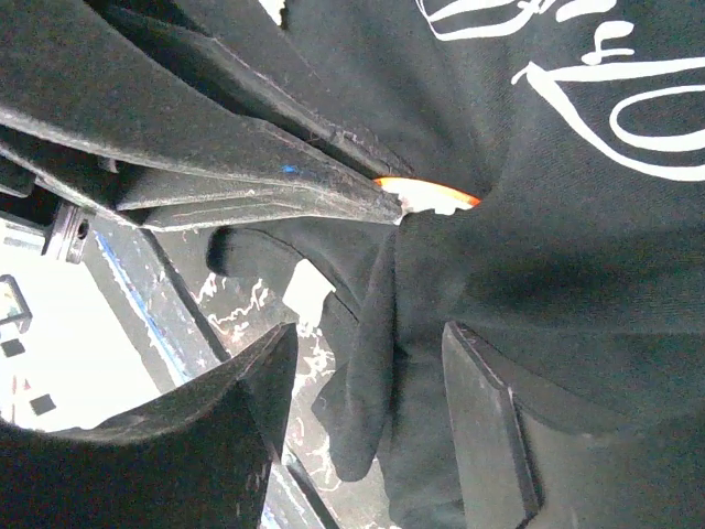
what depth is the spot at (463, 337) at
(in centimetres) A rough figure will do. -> That's 12 cm.
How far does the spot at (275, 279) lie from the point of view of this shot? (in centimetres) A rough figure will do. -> That's 28 cm.
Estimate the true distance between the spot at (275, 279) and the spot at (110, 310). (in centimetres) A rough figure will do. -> Around 28 cm.
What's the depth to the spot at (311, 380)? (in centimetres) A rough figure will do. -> 30 cm, roughly.
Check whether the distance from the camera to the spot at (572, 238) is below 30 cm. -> yes
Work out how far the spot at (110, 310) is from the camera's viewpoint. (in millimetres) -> Estimated at 484 mm.
